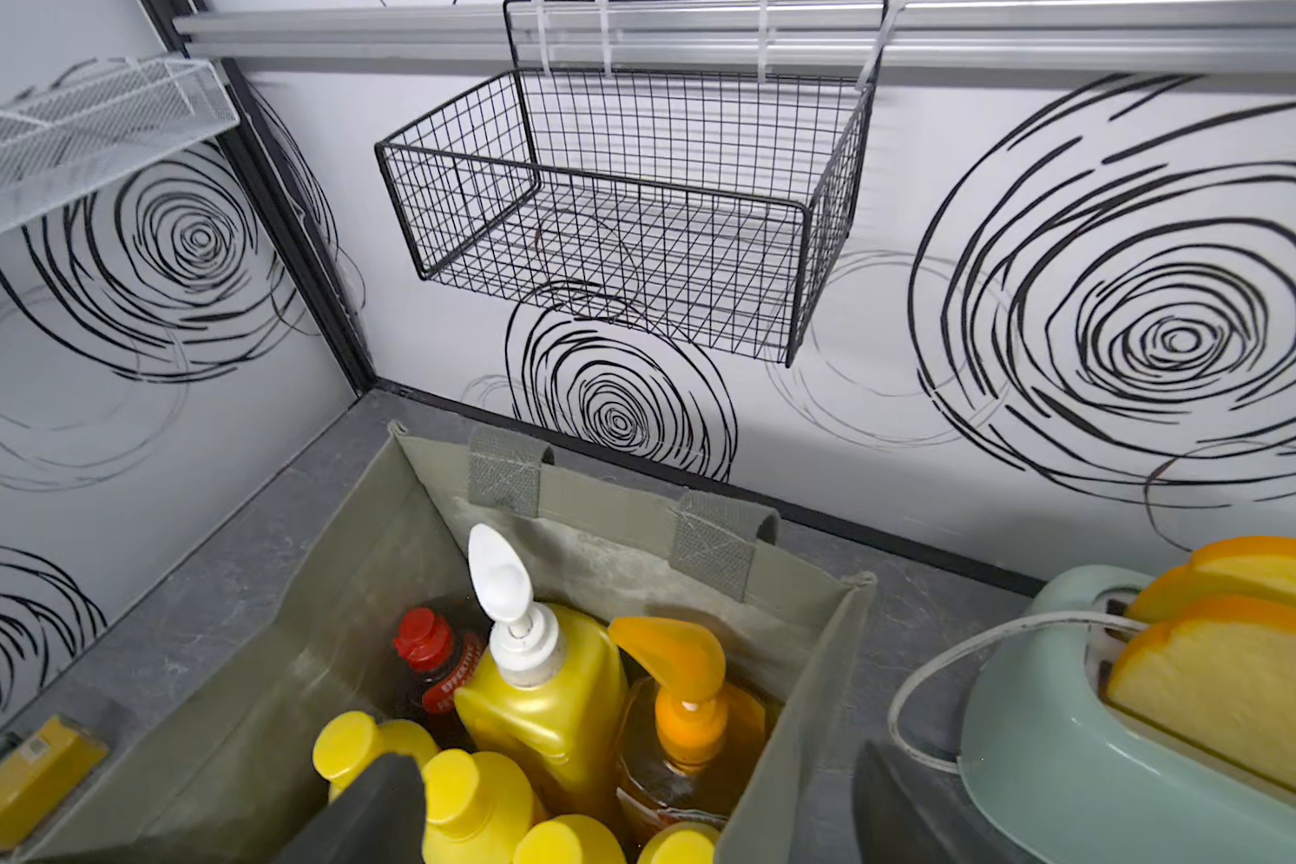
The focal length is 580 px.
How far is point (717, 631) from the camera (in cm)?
27.7
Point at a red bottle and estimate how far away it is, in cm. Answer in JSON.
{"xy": [443, 649], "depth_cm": 33.4}
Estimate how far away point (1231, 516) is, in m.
0.45
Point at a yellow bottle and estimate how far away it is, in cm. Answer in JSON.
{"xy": [542, 703], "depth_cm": 29.1}
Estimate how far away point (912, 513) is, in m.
0.59
